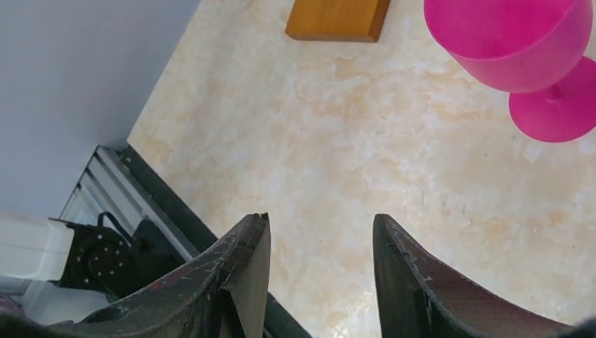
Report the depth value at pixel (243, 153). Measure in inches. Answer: 22
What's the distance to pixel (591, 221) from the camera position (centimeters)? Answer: 32
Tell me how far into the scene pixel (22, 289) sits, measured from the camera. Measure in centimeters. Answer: 75
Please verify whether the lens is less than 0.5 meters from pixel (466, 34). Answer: Yes
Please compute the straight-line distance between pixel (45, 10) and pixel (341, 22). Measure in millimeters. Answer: 417
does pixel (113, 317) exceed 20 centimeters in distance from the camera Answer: No
